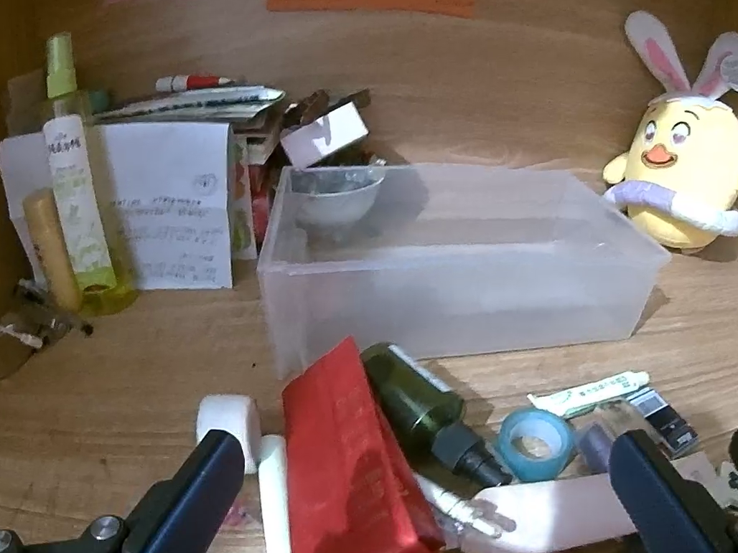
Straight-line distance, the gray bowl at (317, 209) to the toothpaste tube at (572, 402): 25.3 centimeters.
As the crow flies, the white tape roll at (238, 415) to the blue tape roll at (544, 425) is 15.3 centimeters.
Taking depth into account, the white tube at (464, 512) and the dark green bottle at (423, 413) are 5.2 centimeters apart.
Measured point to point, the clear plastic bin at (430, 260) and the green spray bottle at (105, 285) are 25.4 centimeters apart.
